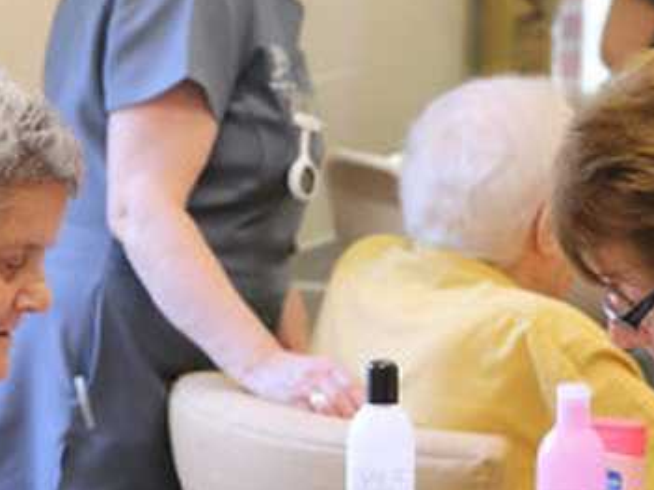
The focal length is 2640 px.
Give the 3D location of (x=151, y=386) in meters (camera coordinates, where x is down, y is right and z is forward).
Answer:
(0.17, -0.21, 3.14)

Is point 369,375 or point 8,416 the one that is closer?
point 369,375

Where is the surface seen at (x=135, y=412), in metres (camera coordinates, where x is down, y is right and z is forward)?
(0.20, -0.23, 3.13)

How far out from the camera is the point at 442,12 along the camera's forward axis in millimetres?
4347

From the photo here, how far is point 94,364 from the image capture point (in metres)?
3.14

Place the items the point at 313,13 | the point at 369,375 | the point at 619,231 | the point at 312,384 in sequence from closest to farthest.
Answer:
the point at 619,231
the point at 369,375
the point at 312,384
the point at 313,13

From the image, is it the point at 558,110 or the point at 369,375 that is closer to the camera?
the point at 369,375

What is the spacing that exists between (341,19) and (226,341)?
136cm

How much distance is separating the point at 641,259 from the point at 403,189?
1261mm

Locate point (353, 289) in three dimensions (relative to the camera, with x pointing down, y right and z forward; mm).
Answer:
(52, 31, 3085)

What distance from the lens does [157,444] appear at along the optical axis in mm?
3139

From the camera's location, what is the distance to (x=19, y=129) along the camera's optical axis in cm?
199

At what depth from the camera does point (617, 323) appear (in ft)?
6.27

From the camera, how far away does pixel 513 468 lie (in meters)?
2.84

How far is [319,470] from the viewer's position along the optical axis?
2.73 metres

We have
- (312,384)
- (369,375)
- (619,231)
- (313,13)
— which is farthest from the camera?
(313,13)

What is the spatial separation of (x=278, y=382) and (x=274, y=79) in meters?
0.40

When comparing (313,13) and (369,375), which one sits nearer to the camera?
(369,375)

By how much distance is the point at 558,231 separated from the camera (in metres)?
1.90

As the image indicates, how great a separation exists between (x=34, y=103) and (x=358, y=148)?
7.42 feet

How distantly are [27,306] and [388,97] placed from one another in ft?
7.59

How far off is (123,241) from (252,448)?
0.36 metres

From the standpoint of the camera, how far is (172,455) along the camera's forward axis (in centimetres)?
314
